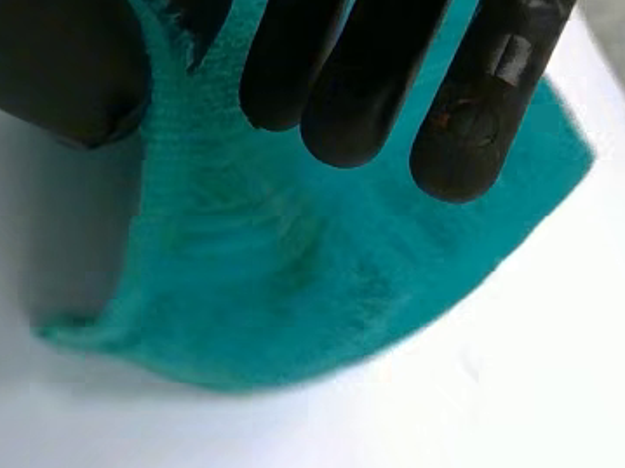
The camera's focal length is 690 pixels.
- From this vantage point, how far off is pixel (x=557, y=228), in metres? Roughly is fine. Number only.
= 0.38
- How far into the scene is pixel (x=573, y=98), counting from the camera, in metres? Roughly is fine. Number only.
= 0.48
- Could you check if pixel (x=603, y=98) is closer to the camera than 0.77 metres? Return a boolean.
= True
